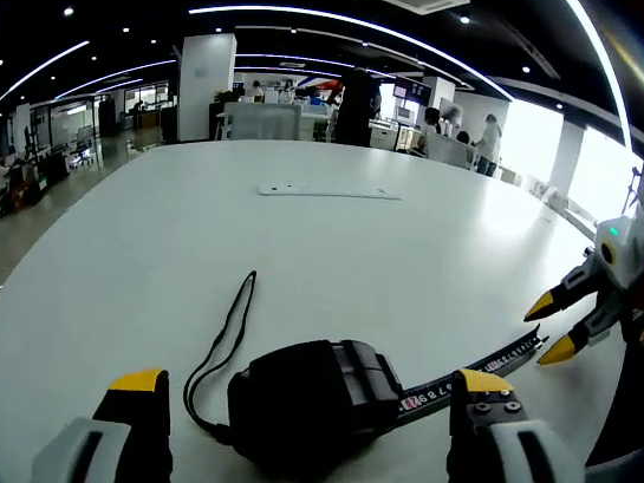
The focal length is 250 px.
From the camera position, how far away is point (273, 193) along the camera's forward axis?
0.44m

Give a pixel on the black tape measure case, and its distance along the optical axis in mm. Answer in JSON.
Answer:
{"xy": [314, 404], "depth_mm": 77}

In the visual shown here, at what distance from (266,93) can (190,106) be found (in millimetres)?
1681

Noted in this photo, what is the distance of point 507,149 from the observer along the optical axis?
14.397 feet

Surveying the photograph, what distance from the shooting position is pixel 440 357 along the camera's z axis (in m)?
0.19

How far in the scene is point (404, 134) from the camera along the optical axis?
11.003ft

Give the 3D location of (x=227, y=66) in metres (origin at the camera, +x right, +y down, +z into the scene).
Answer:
(-1.963, -3.734, 4.034)

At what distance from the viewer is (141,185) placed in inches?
17.02

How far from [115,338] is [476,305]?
38.1cm

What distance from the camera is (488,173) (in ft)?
11.26

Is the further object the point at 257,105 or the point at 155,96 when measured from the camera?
the point at 155,96

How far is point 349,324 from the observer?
211 mm

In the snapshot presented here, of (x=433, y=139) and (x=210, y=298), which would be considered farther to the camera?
(x=433, y=139)

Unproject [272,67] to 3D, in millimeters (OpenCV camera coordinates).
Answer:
(-1300, -4653, 5375)

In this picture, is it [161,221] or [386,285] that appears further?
[161,221]

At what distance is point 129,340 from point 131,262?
0.12 metres

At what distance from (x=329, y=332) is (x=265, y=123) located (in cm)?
157.3

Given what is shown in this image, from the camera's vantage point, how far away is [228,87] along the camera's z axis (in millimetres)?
4289
